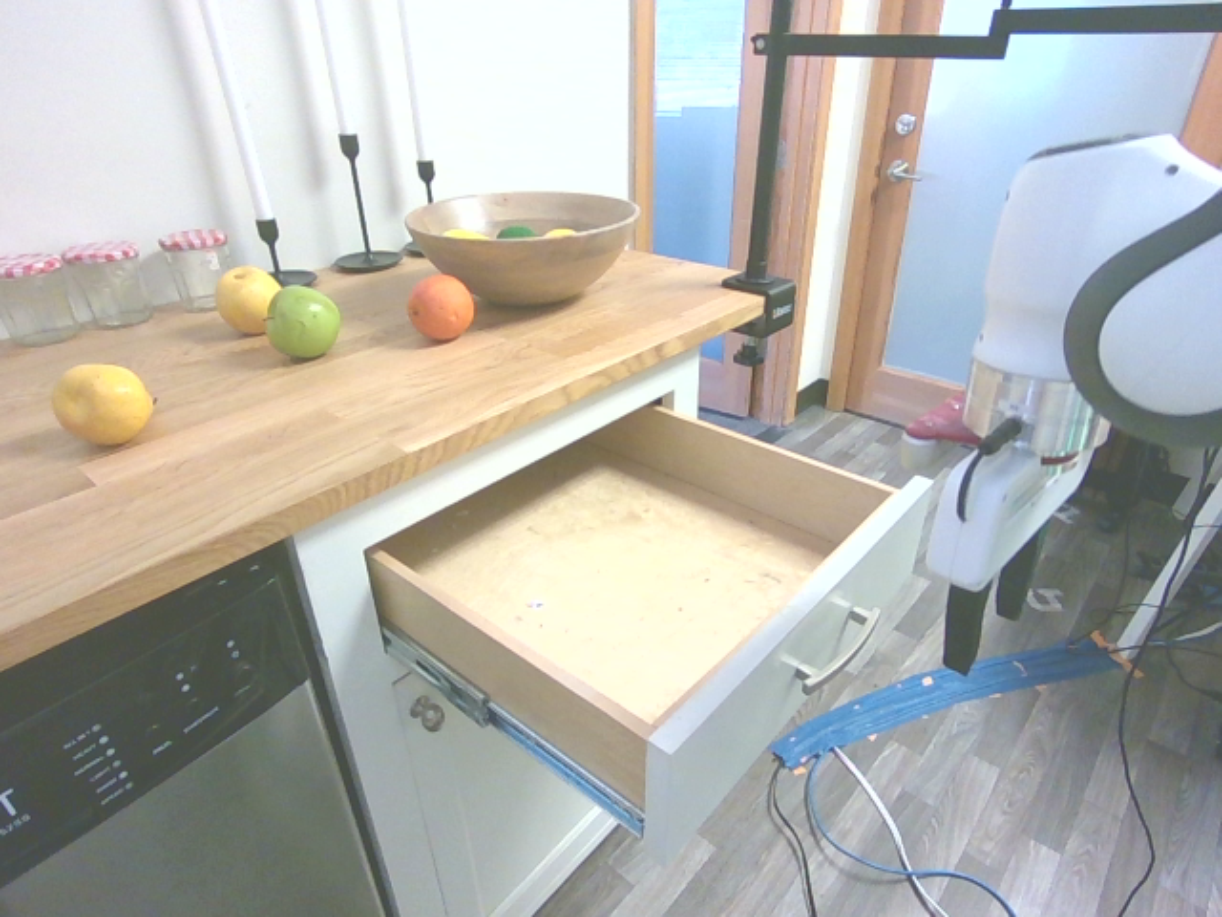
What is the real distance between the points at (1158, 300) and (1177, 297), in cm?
0.7
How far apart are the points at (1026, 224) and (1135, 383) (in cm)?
13.7
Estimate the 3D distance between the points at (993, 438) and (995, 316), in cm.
7.8
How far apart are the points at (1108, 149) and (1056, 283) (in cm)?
7.0
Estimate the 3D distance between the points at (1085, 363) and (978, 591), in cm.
19.0
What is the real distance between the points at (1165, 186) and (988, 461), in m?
0.167
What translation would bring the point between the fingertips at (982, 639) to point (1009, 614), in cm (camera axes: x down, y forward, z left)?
-1.4, 2.1, -3.2
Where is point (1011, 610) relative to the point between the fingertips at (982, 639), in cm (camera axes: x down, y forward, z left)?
-1.8, 1.9, -3.2
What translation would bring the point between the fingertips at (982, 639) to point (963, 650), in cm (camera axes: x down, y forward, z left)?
-0.2, -4.2, 3.4
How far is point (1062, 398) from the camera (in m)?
0.441
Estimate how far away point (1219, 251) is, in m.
0.306
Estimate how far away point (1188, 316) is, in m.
0.312
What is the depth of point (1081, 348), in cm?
35.8
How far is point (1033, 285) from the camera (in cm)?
42.8
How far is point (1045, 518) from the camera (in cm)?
51.7
